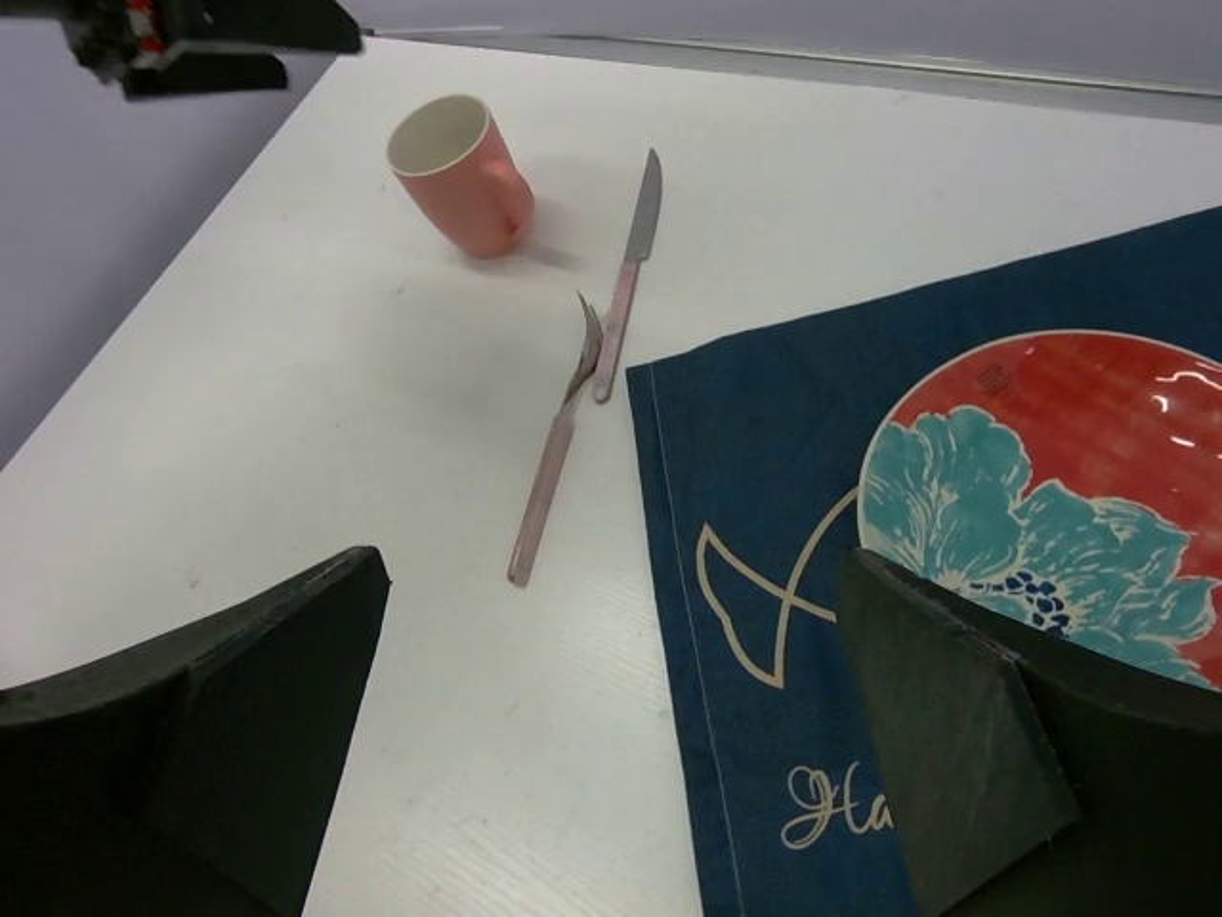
Query: Please estimate how far the pinkish handle at x=562, y=428 lies from the knife at x=638, y=253. Report lengths in mm.
Result: 151 millimeters.
Query: Please estimate how far the plate at x=1041, y=478 lies from the pink handle at x=510, y=191. Report lengths in mm.
Result: 392 millimeters.
Query: What is the depth value of the mug at x=447, y=153? Report lengths in mm.
Result: 560 millimeters.
Query: I need the width of the mug at x=447, y=153. Report lengths in mm.
Result: 74 millimeters.
Query: Check the length of the mug at x=447, y=153. Report lengths in mm.
Result: 117 millimeters.
